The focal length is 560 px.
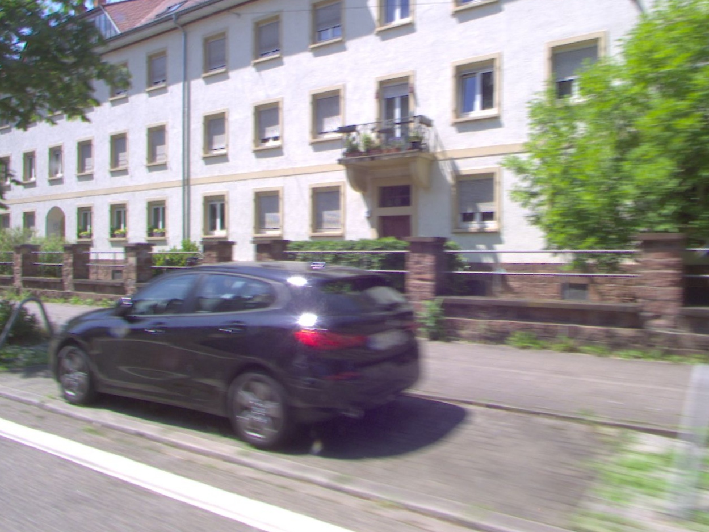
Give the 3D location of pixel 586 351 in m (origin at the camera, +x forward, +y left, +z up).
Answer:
(7.52, -3.21, -1.14)

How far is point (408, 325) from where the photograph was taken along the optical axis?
16.9 ft

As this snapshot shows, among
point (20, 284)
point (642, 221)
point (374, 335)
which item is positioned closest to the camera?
point (374, 335)

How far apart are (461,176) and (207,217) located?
35.9 ft

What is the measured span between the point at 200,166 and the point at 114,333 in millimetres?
17429

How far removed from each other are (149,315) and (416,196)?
11.6 metres

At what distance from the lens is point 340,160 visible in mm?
16591

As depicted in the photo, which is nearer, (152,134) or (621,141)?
(621,141)

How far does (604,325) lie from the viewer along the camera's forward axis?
740 centimetres

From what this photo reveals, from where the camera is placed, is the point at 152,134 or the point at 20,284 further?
the point at 152,134

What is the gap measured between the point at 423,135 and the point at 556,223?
614cm

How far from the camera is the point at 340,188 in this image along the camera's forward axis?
1806 centimetres

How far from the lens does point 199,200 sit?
22.1 metres

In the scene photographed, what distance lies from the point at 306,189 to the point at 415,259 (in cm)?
1012

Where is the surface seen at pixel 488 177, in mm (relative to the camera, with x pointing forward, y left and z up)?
(14995, -3696, 2341)

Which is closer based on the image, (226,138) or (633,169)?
(633,169)

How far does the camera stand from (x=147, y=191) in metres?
24.1

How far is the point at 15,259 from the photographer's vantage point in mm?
19482

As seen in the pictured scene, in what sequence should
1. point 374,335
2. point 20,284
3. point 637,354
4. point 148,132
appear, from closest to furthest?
point 374,335
point 637,354
point 20,284
point 148,132

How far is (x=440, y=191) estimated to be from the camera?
51.5 ft

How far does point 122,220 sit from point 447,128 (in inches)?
641

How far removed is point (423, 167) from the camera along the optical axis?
610 inches

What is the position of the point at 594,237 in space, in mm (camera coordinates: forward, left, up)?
(9415, -4185, 480)
